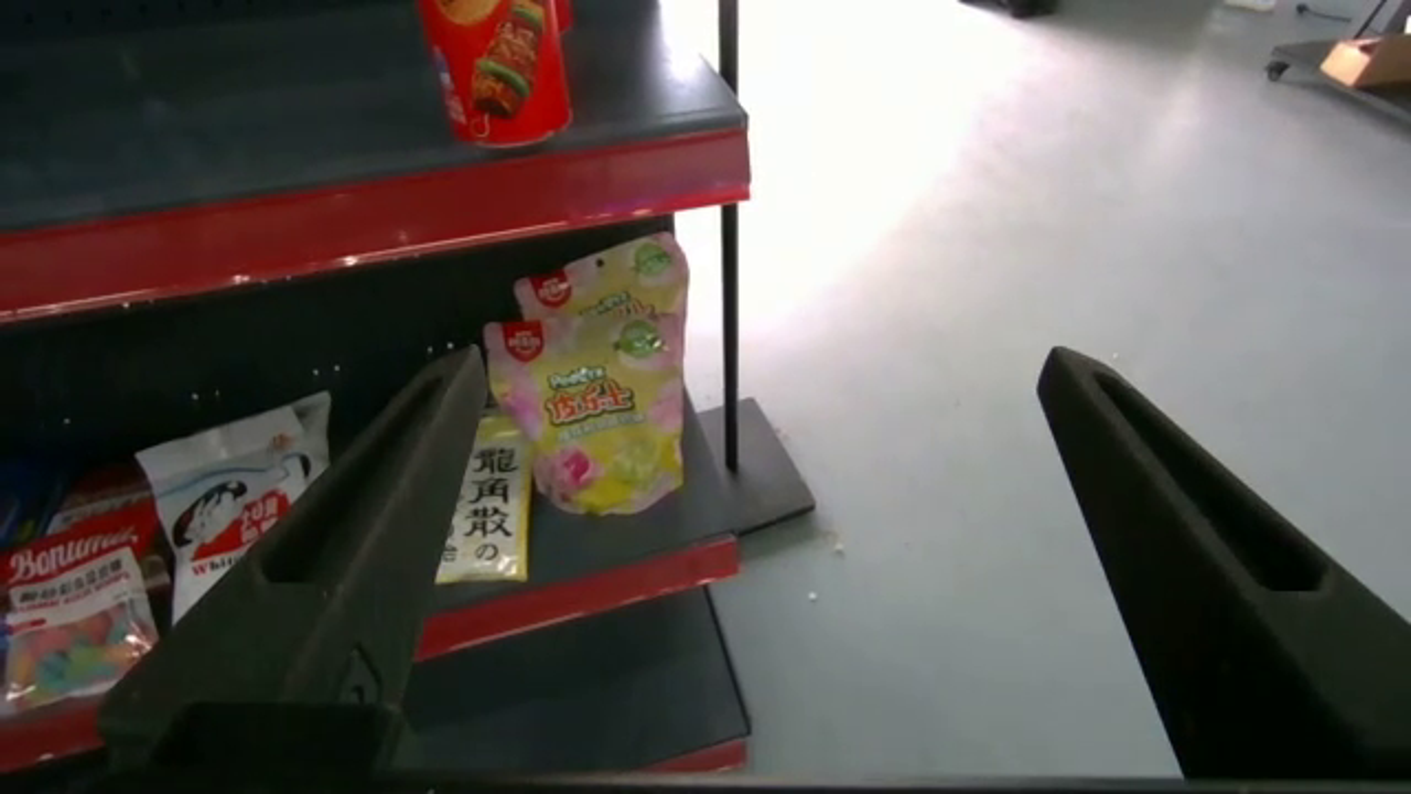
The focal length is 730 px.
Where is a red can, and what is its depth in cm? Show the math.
Pixel: (497, 51)
Edges: (438, 76), (561, 63)
Size in pixels = sqrt((561 - 438)^2 + (76 - 63)^2) = 124 px
Real size ≈ 6.0 cm
Depth = focal length * real size / size in pixels = 730 * 6.0 / 124 = 35.3 cm
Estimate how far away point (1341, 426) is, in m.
1.552
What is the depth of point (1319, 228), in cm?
202.2
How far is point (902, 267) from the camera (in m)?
1.868
